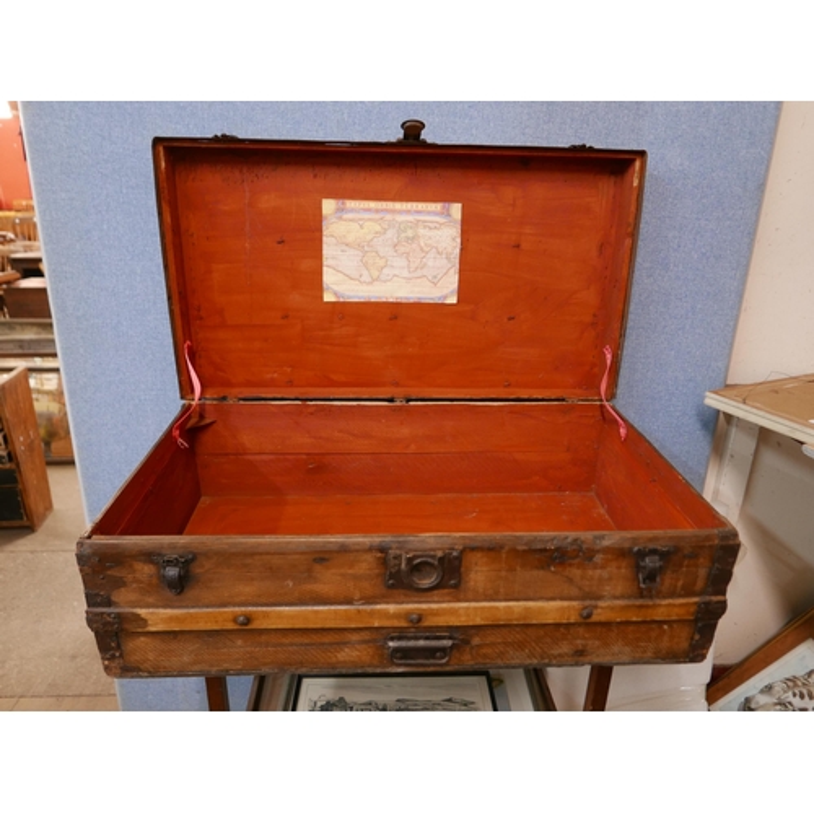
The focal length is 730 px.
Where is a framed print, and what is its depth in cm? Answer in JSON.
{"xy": [394, 692], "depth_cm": 116.6}
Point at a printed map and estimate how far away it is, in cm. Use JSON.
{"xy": [391, 251], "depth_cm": 112.9}
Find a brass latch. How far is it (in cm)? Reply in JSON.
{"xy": [424, 570], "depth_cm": 86.6}
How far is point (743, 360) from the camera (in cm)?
131.5
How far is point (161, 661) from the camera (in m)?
0.882
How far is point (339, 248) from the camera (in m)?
1.121
